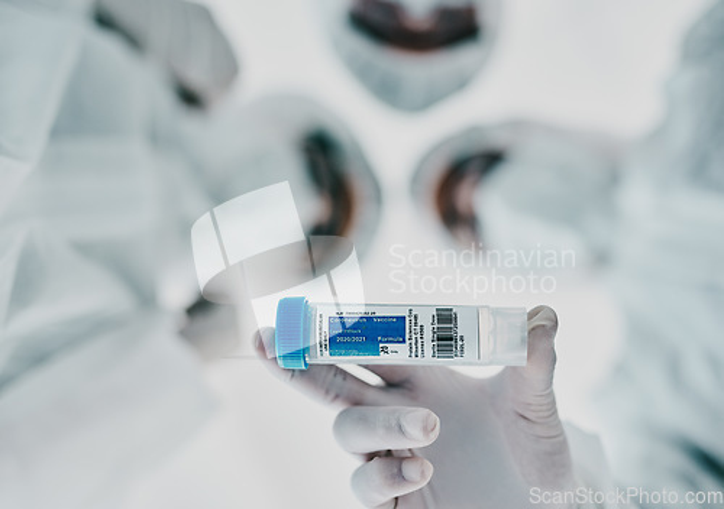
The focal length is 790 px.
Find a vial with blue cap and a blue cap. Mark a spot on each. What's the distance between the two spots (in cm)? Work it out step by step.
Vial with blue cap: at (397, 334), depth ~ 28.2 cm
Blue cap: at (291, 333), depth ~ 28.9 cm
Difference in the image plane ~ 3.9 cm
Depth difference = 28.9 - 28.2 = 0.7 cm
Total distance = sqrt(difference in the image plane**2 + depth difference**2) = sqrt(3.9**2 + 0.7**2) = 4.0 cm
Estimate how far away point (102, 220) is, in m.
0.369
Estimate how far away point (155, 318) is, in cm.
40.6
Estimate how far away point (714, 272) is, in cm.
36.7
